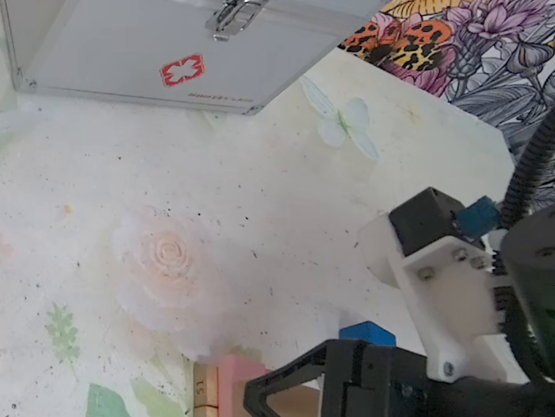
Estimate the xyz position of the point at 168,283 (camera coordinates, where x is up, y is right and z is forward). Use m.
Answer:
(-0.052, -0.079, 0.395)

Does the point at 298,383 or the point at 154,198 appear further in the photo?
the point at 154,198

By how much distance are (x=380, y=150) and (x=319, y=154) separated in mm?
107

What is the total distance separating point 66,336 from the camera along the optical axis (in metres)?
0.319

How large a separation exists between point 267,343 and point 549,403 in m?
0.214

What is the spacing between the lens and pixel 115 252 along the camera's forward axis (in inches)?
14.58

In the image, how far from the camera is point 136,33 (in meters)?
0.363

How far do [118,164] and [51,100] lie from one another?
0.229ft

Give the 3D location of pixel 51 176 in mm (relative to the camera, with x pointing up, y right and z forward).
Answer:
(22, -156, 356)

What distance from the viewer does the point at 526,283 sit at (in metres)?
0.208

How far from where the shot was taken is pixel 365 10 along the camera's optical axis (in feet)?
1.490

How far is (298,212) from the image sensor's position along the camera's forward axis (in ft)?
1.757

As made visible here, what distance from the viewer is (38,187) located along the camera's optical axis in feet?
1.132

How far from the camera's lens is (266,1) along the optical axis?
1.274ft

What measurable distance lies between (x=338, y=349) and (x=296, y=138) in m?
0.318

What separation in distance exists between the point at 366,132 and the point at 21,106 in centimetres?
41.8

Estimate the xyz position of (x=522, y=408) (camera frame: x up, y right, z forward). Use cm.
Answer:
(-7.3, 8.7, 26.1)

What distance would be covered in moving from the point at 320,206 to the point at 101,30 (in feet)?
0.937

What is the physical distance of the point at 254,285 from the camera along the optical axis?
0.457 meters
